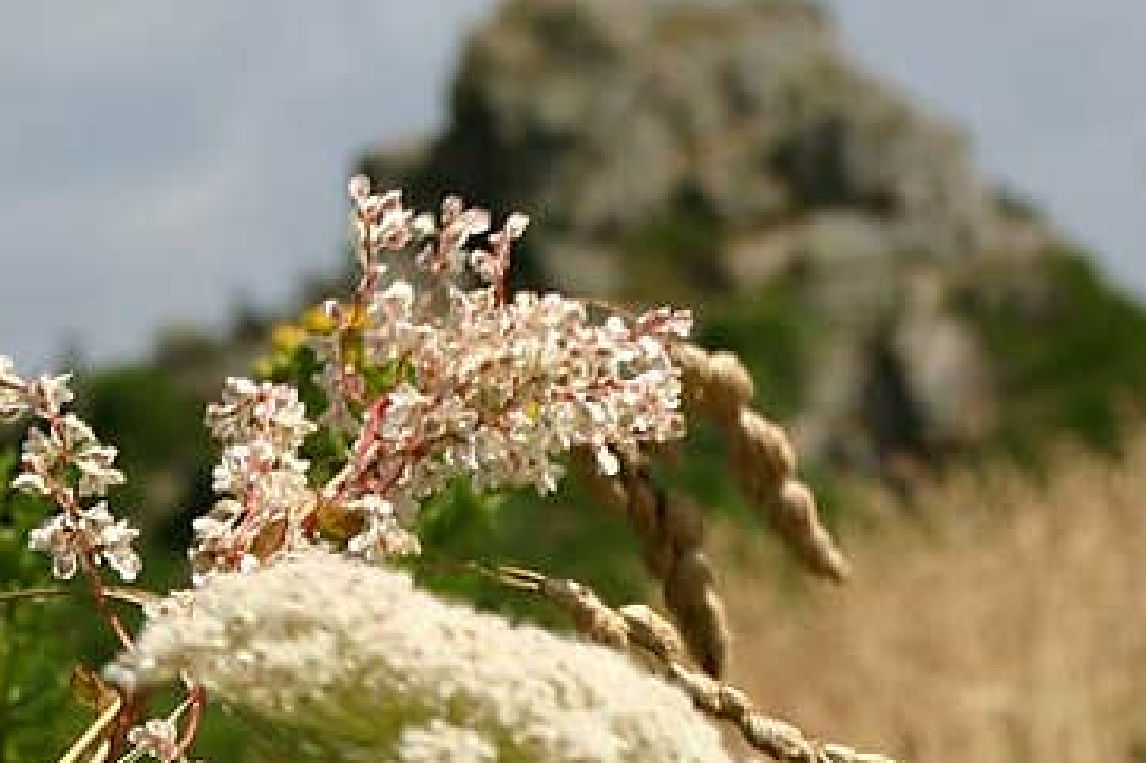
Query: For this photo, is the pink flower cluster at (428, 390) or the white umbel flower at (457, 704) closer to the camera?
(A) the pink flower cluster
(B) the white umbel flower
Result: (B) the white umbel flower
